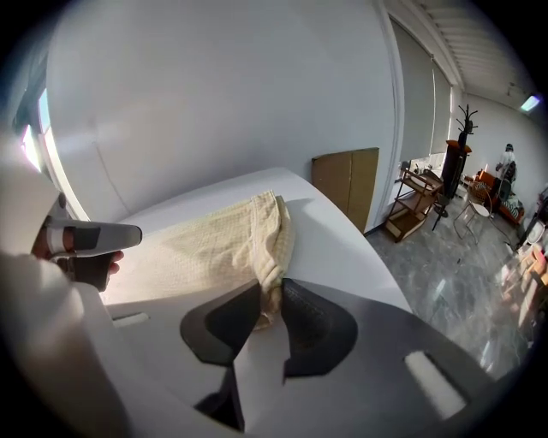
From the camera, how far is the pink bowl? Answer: I can't see the pink bowl here.
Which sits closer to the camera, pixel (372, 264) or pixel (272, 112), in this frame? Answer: Pixel (372, 264), by the look of it.
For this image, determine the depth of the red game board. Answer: I can't answer that: there isn't a red game board in the photo.
